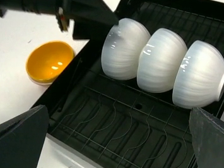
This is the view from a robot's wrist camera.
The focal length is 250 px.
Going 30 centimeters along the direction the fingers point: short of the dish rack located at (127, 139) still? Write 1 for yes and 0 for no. 0
